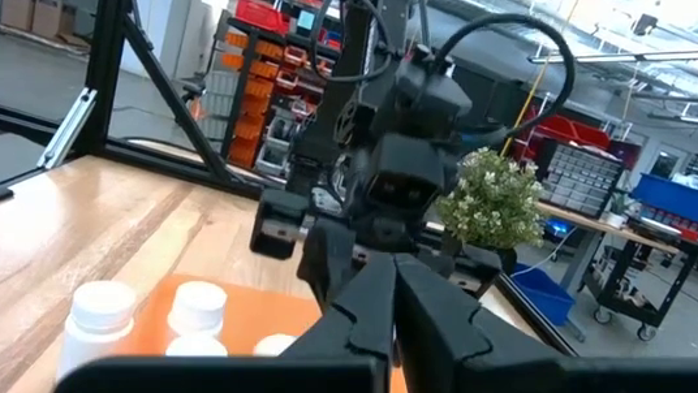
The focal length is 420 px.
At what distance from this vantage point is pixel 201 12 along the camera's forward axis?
4.877 metres

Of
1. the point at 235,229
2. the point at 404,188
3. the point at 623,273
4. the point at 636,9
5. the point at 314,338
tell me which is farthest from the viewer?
the point at 636,9

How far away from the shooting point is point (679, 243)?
2.821 metres

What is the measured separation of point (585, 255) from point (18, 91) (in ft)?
14.063

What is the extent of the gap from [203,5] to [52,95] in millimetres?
2277

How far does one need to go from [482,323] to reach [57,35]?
5934 mm

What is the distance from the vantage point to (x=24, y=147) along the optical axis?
639 mm

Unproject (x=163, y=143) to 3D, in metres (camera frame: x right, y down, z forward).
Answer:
(-0.357, -0.101, 0.809)

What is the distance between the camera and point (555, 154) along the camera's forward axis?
263.0 centimetres

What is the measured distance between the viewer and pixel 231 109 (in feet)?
8.367

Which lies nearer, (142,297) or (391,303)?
(391,303)

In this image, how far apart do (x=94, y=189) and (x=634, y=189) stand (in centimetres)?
337.2

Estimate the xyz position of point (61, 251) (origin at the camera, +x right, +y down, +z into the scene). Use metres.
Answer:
(-0.290, 0.056, 0.422)

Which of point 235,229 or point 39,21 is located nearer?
point 235,229

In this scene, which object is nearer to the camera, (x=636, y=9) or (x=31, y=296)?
(x=31, y=296)

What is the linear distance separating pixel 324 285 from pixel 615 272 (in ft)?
11.694

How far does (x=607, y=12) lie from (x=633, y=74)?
2.669ft

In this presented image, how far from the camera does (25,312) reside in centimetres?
33.2

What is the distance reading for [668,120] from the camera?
4803mm

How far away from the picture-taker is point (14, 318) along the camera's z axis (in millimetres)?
323

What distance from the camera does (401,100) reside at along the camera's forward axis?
0.325 metres

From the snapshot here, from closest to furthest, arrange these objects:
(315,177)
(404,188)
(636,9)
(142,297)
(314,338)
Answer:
(314,338) < (404,188) < (142,297) < (315,177) < (636,9)

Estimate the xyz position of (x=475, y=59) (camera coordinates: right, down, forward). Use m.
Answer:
(1.450, -1.570, 4.812)
